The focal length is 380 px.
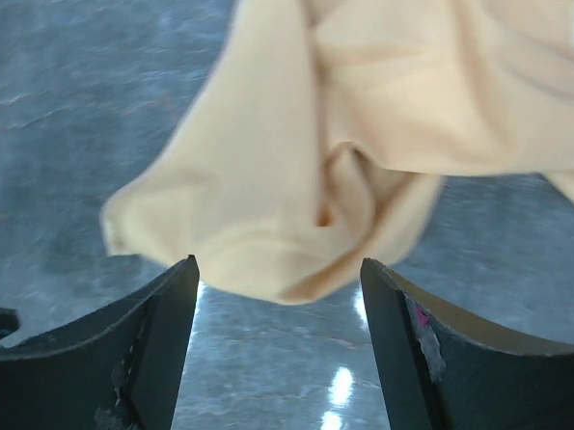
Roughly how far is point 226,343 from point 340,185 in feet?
0.50

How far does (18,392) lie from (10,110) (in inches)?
13.56

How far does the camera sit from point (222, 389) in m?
0.29

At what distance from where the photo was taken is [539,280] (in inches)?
10.65

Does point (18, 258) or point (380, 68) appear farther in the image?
point (18, 258)

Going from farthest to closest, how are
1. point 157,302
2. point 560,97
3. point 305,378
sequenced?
point 305,378
point 560,97
point 157,302

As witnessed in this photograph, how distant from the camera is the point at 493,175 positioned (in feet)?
0.90

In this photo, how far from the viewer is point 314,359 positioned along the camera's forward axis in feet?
0.93

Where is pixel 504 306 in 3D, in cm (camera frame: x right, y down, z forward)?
(15.8, 6.6, 27.2)

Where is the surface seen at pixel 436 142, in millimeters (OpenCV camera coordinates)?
(99, -48, 251)

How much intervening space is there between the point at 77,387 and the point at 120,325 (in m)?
0.02

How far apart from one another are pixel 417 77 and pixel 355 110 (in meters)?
0.05

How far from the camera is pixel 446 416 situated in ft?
0.25

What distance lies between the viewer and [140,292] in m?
0.11

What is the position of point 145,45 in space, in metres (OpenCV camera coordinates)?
(-0.114, -0.136, 0.300)

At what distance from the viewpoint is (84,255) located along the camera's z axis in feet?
0.99

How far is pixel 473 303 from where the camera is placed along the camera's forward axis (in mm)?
274

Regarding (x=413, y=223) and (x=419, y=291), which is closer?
(x=419, y=291)

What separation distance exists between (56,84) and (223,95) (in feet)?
0.47

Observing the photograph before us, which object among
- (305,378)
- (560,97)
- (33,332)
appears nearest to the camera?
(560,97)

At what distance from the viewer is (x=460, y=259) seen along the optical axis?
0.905 ft

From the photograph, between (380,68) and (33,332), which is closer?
(380,68)

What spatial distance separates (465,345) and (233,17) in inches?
11.68
